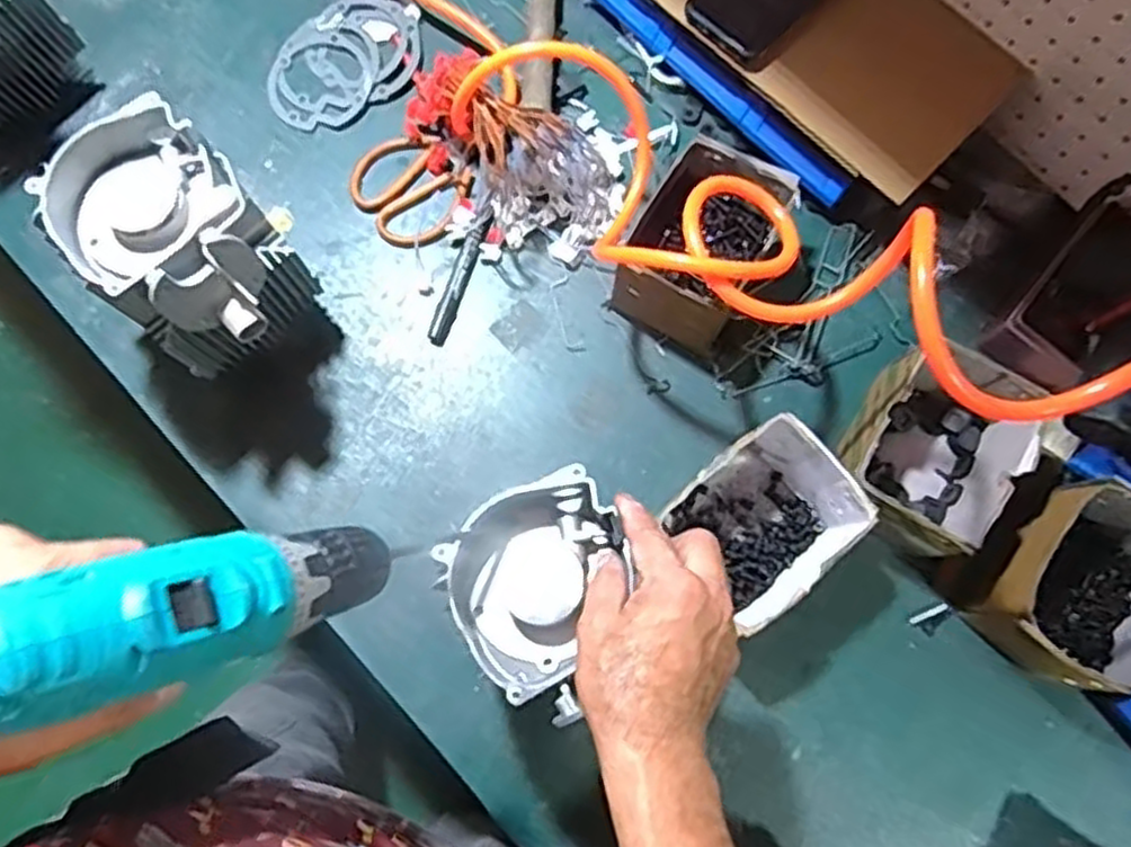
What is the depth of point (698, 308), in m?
0.65
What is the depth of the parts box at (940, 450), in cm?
67.2
